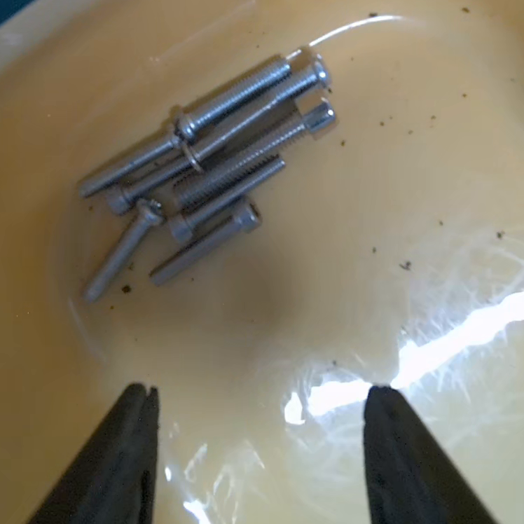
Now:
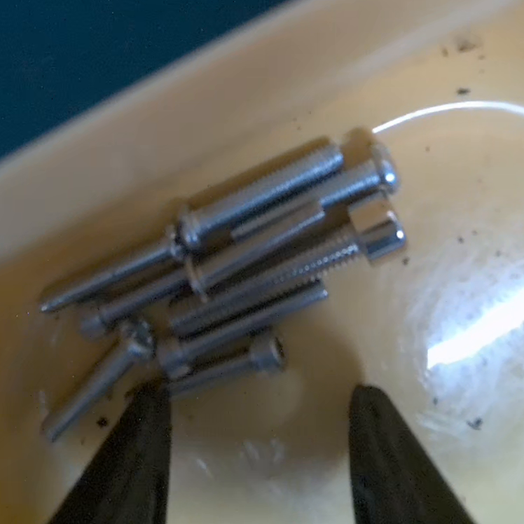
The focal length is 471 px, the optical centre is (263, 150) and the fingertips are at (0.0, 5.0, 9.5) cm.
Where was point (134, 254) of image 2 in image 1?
[146, 148]
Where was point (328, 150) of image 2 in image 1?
[280, 62]
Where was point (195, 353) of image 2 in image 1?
[195, 222]
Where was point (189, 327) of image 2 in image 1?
[189, 202]
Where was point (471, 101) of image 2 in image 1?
[377, 17]
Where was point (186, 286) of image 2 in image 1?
[186, 168]
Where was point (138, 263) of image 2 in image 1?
[149, 155]
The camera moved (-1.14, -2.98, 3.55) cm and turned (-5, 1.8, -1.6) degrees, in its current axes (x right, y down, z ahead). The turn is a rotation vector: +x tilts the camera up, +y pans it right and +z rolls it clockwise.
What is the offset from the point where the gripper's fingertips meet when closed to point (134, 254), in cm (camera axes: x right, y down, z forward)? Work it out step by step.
In image 1: (146, 148)
Lens distortion: small
With the camera's turn undone = (146, 148) rotated by (5, -1.8, 1.6) degrees = (130, 103)
Shift in y = 103 - 254 = -151 px
Pixels from centre = 103 - 150 = -47 px
Depth = (focal length · move down - pixels from centre · move ahead) / shift = (471 · (-2.98) - (-47) · 3.55) / (-151) = (-1403.58 - (-166.85)) / (-151) = -1236.73 / (-151) = 8.2 cm
Right of the camera = (x - centre x) · depth / focal length = (134 - 263) · 8.2 / 471 = -2.2 cm
Down from the camera = (y - centre y) · depth / focal length = (254 - 150) · 8.2 / 471 = 1.8 cm
Offset = (right, down, depth) - fingertips = (-2.2, 1.8, 8.2) - (0.0, 5.0, 9.5) = (-2.2, -3.2, -1.3) cm
Would closing now pinch that exact spot? no
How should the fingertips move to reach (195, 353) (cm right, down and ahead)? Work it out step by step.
In image 1: (195, 222)
Lens distortion: small
With the camera's turn undone = (195, 222) rotated by (5, -1.8, 1.6) degrees = (179, 179)
Shift in y = 179 - 353 = -174 px
Pixels from centre = 179 - 150 = 29 px
Depth = (focal length · move down - pixels from centre · move ahead) / shift = (471 · (-2.98) - 29 · 3.55) / (-174) = (-1403.58 - 102.95) / (-174) = -1506.53 / (-174) = 8.7 cm
Right of the camera ≈ -1.2 cm
Down from the camera ≈ 3.5 cm
Offset = (right, down, depth) - fingertips = (-1.2, 3.5, 8.7) - (0.0, 5.0, 9.5) = (-1.2, -1.5, -0.8) cm
Would closing now pinch that exact spot? no
